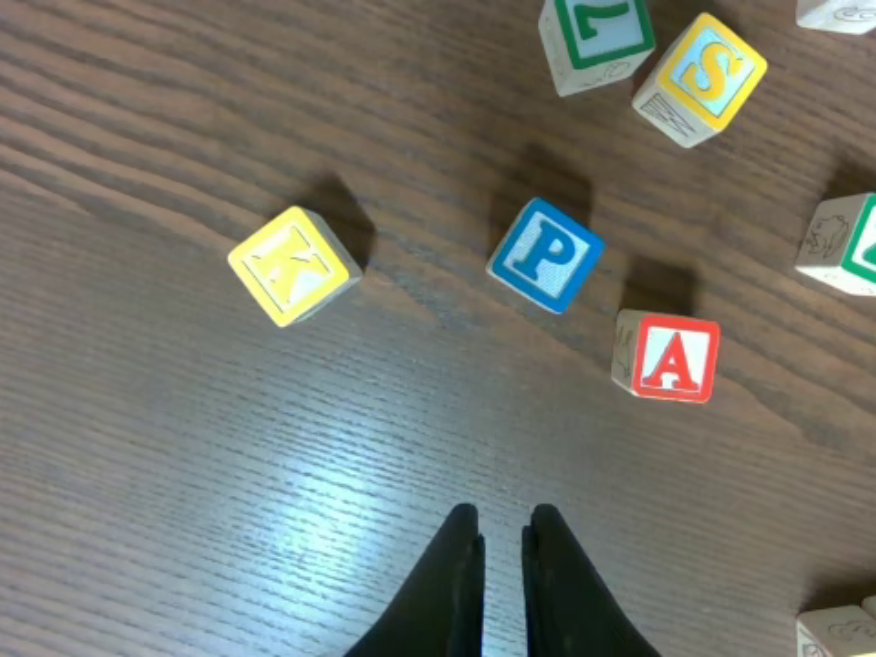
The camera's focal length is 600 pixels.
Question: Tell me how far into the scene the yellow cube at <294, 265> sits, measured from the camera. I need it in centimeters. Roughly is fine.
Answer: That's 20 cm.

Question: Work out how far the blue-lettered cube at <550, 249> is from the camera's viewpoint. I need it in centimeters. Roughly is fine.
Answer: Close to 20 cm.

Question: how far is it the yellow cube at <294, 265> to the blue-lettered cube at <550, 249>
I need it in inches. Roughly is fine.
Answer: It comes to 3 in.

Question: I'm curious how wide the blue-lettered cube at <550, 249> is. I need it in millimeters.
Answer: About 30 mm, judging by the image.

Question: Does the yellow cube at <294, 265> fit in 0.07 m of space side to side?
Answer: yes

